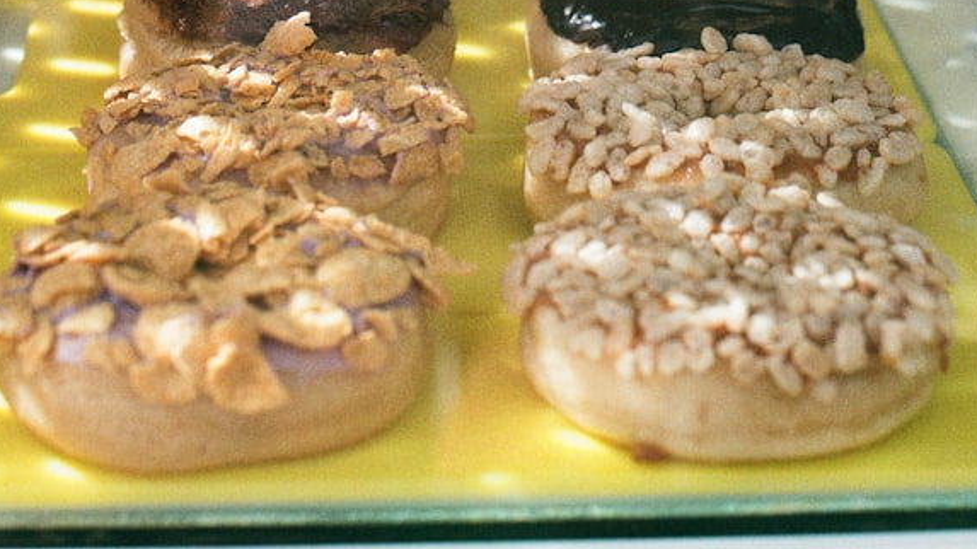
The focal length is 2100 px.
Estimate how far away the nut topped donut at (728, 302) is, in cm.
39.2
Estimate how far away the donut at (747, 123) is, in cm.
46.0
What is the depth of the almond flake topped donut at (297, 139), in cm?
45.4
